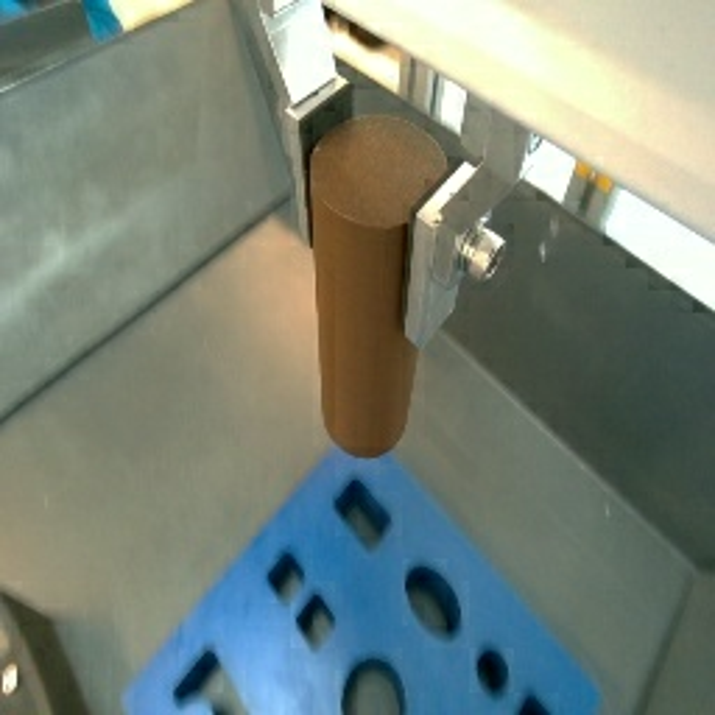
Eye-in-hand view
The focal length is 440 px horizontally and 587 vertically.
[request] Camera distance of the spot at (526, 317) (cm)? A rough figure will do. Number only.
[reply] 41
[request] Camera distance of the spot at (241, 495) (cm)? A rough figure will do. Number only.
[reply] 41
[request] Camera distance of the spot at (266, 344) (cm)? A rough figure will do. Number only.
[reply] 49
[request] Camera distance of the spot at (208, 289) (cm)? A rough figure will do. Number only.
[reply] 53
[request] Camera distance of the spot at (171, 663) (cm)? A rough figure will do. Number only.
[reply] 30
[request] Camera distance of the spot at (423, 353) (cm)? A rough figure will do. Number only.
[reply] 49
